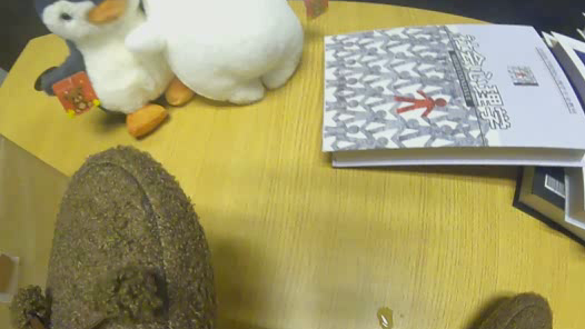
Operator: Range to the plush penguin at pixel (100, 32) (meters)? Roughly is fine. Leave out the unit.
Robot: 0.28
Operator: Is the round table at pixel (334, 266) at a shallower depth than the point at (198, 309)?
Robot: no
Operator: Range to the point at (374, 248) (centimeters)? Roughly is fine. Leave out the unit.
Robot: 31
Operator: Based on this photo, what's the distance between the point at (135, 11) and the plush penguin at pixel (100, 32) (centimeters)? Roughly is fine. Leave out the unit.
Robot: 4
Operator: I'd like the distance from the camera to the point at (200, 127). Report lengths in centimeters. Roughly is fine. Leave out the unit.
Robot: 39
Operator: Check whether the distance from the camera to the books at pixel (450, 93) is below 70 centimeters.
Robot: yes
